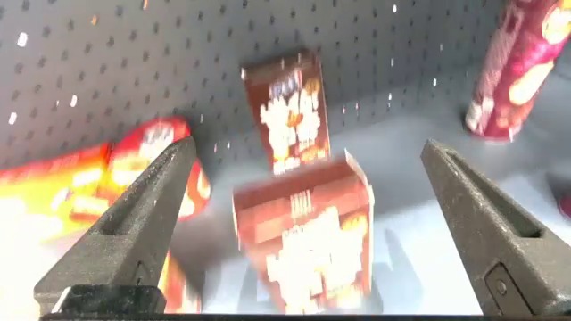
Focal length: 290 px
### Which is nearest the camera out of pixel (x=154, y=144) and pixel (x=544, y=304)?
Pixel (x=544, y=304)

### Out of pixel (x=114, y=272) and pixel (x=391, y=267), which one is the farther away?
Pixel (x=391, y=267)

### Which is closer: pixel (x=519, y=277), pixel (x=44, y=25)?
Pixel (x=519, y=277)

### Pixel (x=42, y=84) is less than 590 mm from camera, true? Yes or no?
Yes

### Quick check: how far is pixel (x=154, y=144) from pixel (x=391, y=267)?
294 mm

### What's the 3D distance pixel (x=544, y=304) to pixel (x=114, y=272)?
92 mm

